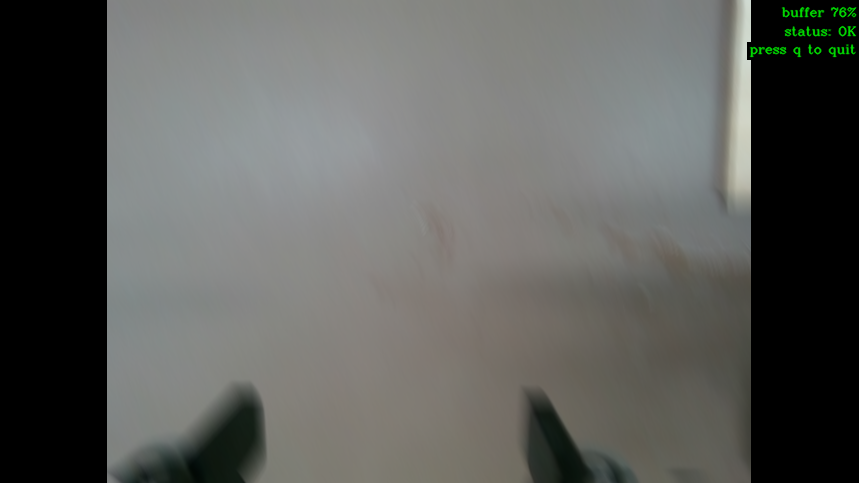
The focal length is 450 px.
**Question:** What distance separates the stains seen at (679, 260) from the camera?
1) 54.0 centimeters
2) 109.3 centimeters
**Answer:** 1)

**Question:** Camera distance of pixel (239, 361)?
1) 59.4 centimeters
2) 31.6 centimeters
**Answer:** 1)

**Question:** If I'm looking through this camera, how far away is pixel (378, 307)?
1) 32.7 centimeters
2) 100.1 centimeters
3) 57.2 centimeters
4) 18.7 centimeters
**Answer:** 3)

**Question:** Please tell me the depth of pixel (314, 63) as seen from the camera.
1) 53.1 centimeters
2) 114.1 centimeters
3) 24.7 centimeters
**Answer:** 1)

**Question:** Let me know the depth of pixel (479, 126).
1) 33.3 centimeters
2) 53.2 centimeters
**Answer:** 2)

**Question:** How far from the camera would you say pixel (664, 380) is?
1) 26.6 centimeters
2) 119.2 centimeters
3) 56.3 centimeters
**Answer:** 3)

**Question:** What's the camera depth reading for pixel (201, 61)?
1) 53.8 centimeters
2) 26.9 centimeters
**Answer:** 1)

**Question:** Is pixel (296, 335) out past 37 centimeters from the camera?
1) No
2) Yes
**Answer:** 2)

